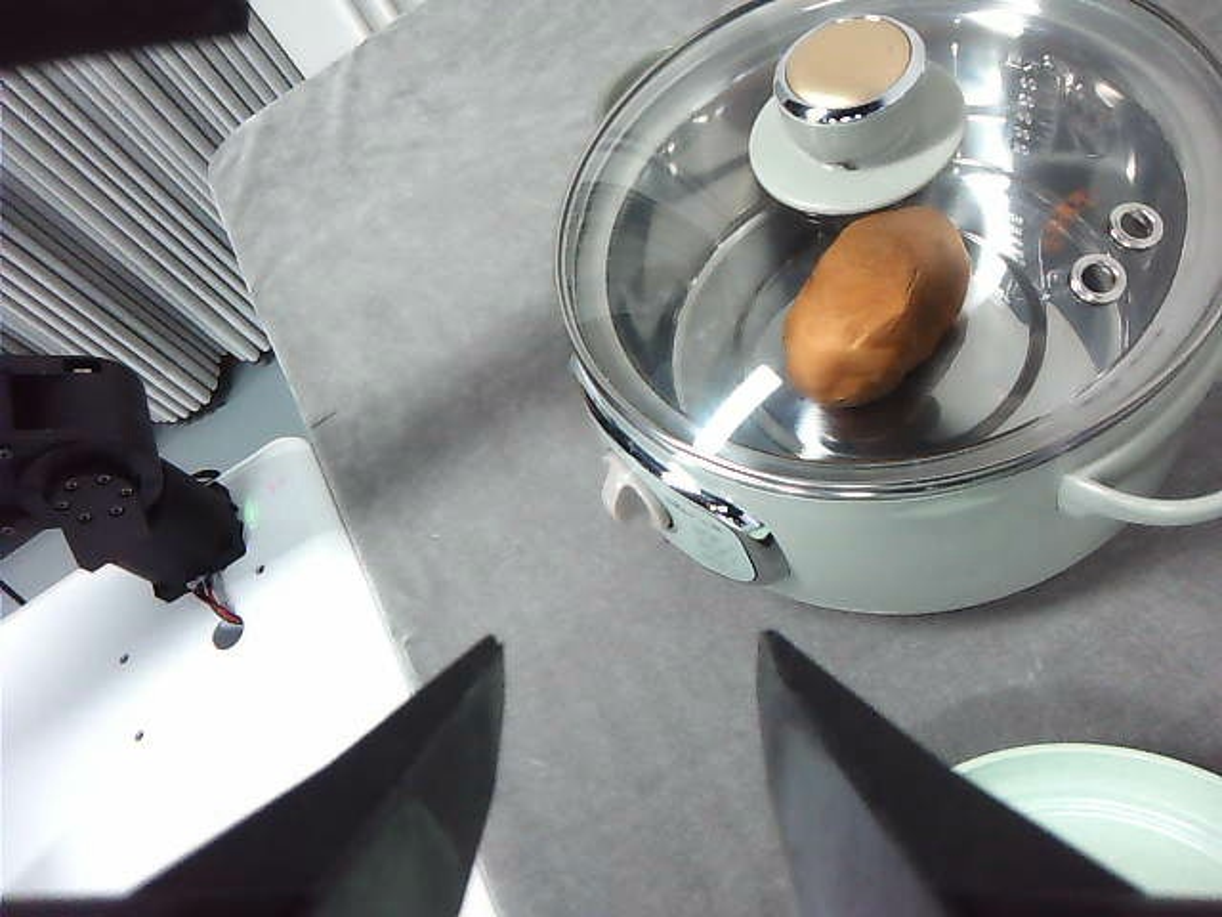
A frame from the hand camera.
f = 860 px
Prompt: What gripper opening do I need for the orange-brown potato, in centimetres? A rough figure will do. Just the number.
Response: 6

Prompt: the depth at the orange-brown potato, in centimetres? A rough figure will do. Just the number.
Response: 33

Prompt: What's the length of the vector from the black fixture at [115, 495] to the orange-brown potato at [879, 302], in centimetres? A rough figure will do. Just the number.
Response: 36

